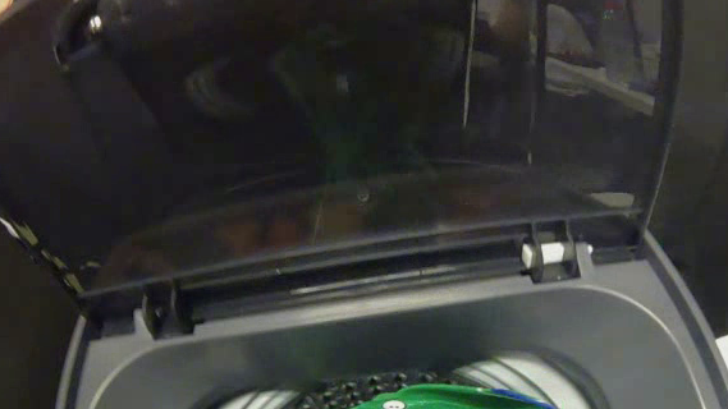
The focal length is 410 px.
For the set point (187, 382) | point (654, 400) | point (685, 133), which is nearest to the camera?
point (654, 400)

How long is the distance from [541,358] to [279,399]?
0.180 metres

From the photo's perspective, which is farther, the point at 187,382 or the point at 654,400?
the point at 187,382

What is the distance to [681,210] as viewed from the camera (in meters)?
0.739

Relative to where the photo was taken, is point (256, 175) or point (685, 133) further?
point (685, 133)

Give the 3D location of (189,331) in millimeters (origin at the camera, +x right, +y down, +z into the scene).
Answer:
(-104, 80, 217)

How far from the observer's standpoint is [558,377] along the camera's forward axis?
0.228 meters

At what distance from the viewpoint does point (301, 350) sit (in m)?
0.220

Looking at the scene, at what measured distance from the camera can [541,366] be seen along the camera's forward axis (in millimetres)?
236

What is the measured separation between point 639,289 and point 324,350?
0.194 meters

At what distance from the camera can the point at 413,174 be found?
20.7 centimetres

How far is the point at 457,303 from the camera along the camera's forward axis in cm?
20.6

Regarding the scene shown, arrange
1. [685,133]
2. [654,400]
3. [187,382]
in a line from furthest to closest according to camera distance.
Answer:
1. [685,133]
2. [187,382]
3. [654,400]

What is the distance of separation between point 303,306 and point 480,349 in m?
0.113

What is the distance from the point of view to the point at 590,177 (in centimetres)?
20.5

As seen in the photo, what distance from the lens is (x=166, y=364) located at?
0.210m

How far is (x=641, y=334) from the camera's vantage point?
0.602 ft

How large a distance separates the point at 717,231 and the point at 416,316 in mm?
960

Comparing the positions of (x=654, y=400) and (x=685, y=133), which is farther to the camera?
(x=685, y=133)

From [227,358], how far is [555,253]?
0.205 metres

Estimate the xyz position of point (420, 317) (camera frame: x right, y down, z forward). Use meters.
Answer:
(0.030, 0.069, 0.211)

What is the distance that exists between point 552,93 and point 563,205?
0.073 m

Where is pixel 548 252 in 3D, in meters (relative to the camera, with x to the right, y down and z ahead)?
(0.103, 0.027, 0.214)
